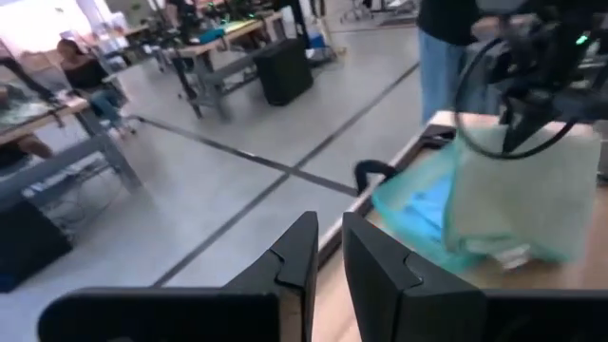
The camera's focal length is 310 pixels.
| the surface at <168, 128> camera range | 13ft |
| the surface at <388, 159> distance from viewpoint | 8ft |
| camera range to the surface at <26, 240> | 7ft |
